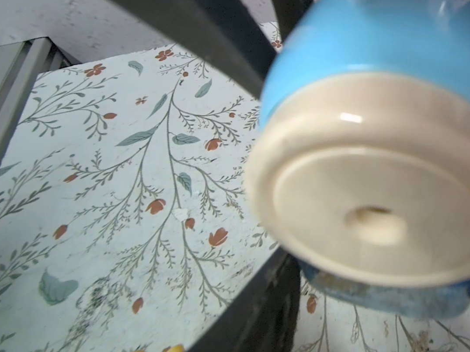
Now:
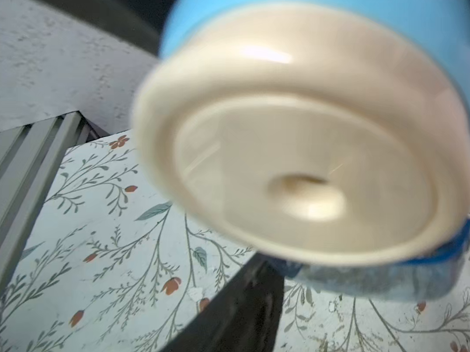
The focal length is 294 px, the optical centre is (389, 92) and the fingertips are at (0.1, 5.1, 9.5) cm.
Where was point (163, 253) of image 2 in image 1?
[146, 176]
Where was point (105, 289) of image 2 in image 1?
[88, 207]
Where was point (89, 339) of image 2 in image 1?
[75, 250]
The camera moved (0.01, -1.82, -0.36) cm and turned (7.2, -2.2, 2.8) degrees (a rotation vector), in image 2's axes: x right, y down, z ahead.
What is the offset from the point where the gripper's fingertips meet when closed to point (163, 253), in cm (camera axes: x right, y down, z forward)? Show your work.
Match in image 1: (146, 176)
Lens distortion: small, but non-square pixels can throw off triangulation
Estimated depth ≈ 23.2 cm
Right of the camera ≈ -17.9 cm
Down from the camera ≈ 11.9 cm
Offset = (right, down, depth) − fingertips = (-17.9, 11.9, 23.2) − (0.1, 5.1, 9.5) = (-18.0, 6.8, 13.7) cm
If I closed now, would that point be between the fingertips? no
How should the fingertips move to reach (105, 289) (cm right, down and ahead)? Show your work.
Match in image 1: (88, 207)
Lens distortion: small, but non-square pixels can throw off triangulation
Estimated depth ≈ 21.3 cm
Right of the camera ≈ -20.7 cm
Down from the camera ≈ 13.4 cm
Offset = (right, down, depth) − fingertips = (-20.7, 13.4, 21.3) − (0.1, 5.1, 9.5) = (-20.8, 8.3, 11.8) cm
If I closed now, would that point be between the fingertips? no
